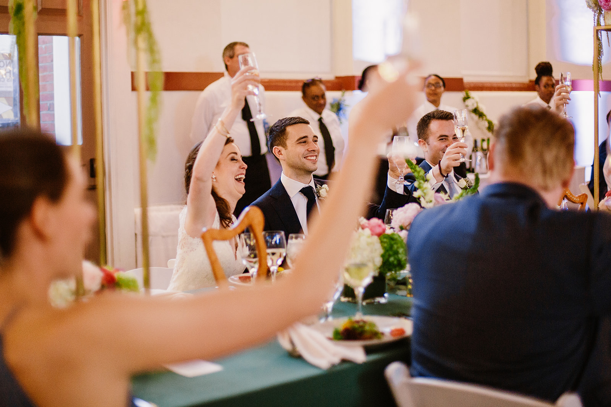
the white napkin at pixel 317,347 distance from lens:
2.38 m
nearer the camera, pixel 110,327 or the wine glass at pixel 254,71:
pixel 110,327
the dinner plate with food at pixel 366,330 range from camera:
2.50 m
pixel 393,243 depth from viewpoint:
2.89 m
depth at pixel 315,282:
1.78 m
